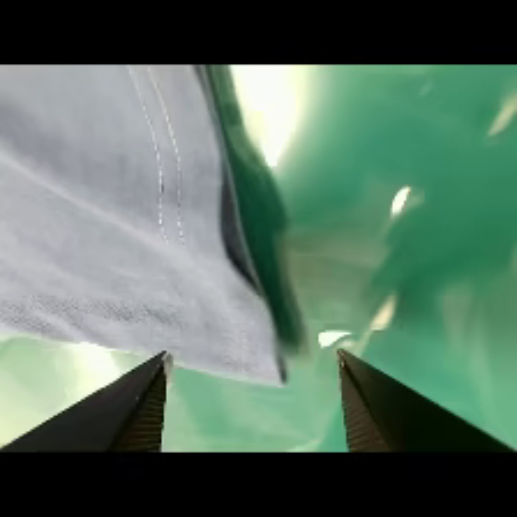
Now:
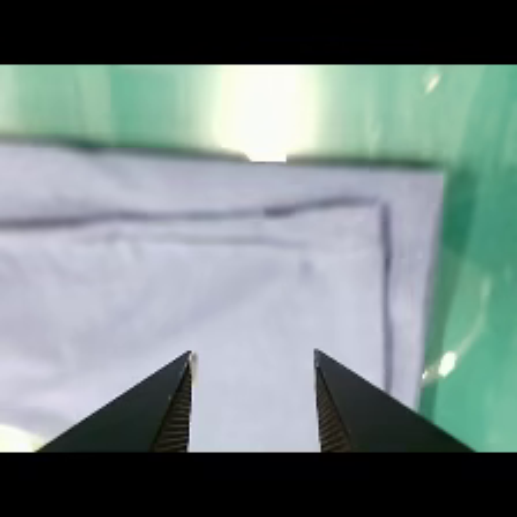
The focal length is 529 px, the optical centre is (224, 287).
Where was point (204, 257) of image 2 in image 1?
out of view
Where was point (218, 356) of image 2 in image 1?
out of view
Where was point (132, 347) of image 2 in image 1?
out of view
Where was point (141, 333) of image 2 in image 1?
out of view
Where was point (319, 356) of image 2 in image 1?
on the gripper
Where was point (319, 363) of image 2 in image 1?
on the gripper
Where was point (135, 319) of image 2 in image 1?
out of view
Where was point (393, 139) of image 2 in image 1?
out of view
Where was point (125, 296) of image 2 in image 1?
out of view
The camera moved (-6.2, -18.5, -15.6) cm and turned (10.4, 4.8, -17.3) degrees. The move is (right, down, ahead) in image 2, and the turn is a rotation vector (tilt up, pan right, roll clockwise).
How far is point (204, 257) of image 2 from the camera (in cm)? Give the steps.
Match in image 1: out of view, so can't triangulate
Estimated depth ~ 26.5 cm
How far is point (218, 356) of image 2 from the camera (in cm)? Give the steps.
Match in image 1: out of view, so can't triangulate
Estimated depth ~ 28.7 cm
